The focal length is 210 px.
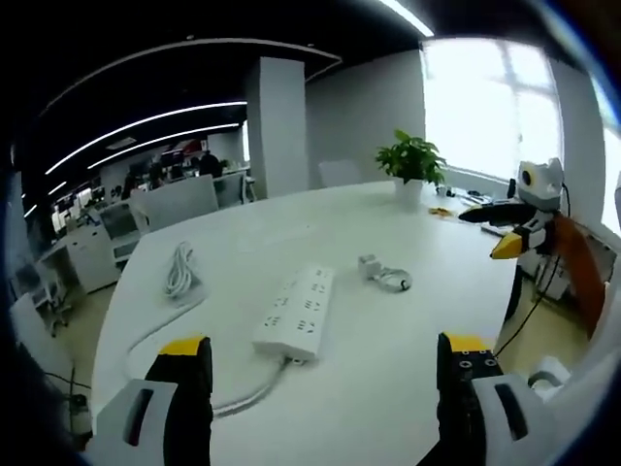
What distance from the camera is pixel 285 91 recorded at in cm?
217.8

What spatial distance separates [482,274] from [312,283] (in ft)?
1.316

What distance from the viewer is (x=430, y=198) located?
1045 mm

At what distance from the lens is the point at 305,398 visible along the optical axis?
19.2 centimetres

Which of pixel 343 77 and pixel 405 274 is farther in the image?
pixel 343 77

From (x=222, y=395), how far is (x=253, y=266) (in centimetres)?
32.2

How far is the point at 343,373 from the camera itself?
22.3 cm

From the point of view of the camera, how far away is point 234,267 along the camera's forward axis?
47.3 centimetres

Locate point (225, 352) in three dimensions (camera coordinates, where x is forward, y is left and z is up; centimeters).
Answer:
(25.0, 13.8, -16.3)

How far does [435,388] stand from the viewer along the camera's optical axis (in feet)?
0.578

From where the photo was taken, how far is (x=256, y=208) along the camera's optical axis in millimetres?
968

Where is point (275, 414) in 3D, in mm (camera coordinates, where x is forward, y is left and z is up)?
(170, 50, -196)

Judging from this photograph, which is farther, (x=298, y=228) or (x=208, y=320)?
(x=298, y=228)

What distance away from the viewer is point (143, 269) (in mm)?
464

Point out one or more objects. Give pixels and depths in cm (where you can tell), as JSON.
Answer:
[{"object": "small white charger", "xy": [369, 266], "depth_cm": 39.8}, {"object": "white desk", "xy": [388, 380], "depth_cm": 20.4}, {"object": "coiled cable", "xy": [396, 281]}, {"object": "potted plant", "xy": [410, 162], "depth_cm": 80.4}, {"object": "white power strip", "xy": [299, 314], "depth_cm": 29.0}]

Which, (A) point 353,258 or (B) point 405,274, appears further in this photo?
(A) point 353,258

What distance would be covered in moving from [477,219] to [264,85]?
2798 millimetres

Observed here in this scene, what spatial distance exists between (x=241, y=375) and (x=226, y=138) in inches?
228.63
